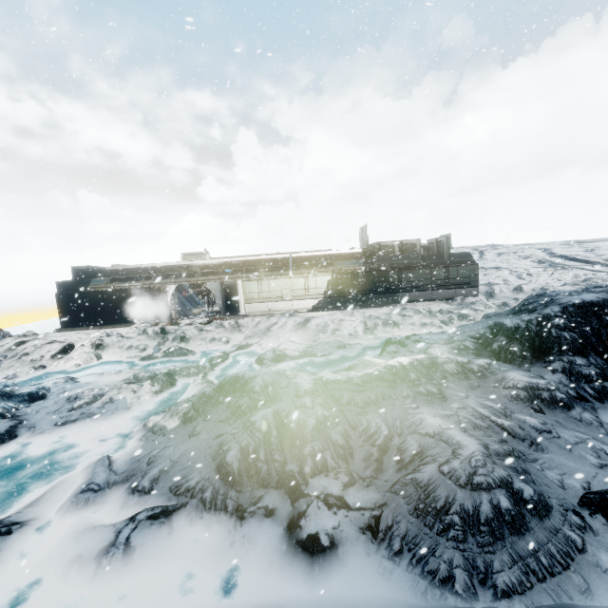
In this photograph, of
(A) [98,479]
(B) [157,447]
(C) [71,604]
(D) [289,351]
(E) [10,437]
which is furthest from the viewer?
(D) [289,351]

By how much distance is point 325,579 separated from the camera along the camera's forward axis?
15.0ft

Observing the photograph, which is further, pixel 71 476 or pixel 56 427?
pixel 56 427

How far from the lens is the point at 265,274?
23703mm

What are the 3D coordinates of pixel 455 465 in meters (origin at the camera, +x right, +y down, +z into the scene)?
(2.73, 2.92, 5.48)

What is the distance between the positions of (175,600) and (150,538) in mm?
1194

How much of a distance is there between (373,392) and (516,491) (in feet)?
11.5

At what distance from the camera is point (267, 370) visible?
365 inches

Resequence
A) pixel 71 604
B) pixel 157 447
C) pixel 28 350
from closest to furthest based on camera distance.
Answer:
pixel 71 604 < pixel 157 447 < pixel 28 350

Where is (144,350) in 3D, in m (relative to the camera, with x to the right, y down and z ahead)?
(-9.48, 2.74, 18.11)

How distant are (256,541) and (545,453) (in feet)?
20.1

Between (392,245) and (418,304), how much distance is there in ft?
17.2

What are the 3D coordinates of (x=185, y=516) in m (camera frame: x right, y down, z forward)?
(-2.25, 4.05, 5.79)

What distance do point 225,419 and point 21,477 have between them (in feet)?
17.5

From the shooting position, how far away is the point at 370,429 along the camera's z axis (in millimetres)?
6945

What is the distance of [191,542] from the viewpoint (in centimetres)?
534

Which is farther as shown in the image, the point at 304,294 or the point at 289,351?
the point at 304,294

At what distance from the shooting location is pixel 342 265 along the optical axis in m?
23.9

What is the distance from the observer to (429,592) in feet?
13.8

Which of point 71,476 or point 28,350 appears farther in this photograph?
point 28,350

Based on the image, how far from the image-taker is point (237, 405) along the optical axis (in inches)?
319

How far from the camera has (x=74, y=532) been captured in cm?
567

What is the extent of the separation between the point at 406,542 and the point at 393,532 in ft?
0.75
